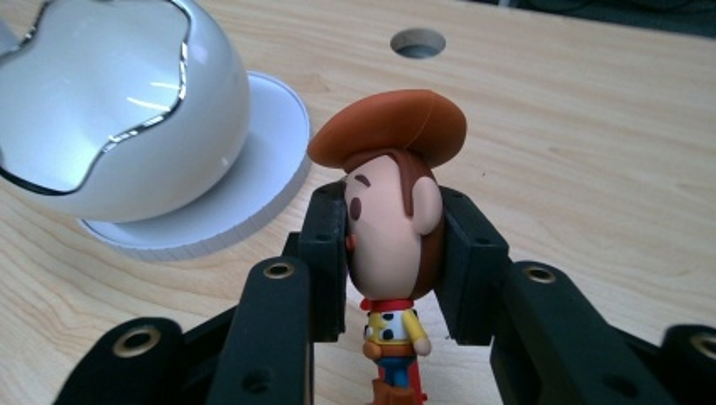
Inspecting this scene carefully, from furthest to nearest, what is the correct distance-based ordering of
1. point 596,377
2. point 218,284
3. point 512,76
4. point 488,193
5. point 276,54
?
point 276,54 > point 512,76 > point 488,193 > point 218,284 > point 596,377

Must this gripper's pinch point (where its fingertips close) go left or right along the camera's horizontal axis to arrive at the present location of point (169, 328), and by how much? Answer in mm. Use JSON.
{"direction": "left", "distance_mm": 40}

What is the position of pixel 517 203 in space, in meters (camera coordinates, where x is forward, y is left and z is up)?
(0.225, -0.099, 0.000)

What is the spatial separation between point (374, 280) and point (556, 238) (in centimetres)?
16.4

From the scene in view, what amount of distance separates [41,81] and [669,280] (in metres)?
0.365

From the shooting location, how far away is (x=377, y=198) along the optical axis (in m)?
0.090

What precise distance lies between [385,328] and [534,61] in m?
0.299

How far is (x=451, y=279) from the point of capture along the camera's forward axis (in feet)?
0.279

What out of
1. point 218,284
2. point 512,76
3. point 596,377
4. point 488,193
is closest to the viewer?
point 596,377

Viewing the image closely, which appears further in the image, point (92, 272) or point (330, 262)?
point (92, 272)

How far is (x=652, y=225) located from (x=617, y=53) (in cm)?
17.1

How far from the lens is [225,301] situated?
0.663ft

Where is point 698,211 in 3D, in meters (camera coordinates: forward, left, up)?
(0.213, -0.200, -0.005)

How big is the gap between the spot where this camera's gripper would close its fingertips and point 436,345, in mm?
97

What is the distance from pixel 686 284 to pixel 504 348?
18.3cm

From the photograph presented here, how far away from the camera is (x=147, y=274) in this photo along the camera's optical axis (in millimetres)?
216

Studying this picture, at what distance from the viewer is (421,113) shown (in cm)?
8.8

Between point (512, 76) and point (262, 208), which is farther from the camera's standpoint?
point (512, 76)

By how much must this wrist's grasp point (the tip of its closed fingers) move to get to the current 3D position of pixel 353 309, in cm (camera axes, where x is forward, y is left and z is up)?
(8.2, 1.0, -4.8)

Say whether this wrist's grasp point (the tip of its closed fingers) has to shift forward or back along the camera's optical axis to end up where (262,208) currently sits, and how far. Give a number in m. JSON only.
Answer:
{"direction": "forward", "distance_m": 0.108}

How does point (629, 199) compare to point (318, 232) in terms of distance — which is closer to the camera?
point (318, 232)

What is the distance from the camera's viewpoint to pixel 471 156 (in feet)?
0.816

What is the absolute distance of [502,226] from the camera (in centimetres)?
21.6

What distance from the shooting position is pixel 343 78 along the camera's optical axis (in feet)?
1.012

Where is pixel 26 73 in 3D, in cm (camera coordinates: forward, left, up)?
(20.7, 18.8, 7.4)

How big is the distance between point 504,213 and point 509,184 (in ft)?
0.075

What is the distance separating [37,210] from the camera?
251 mm
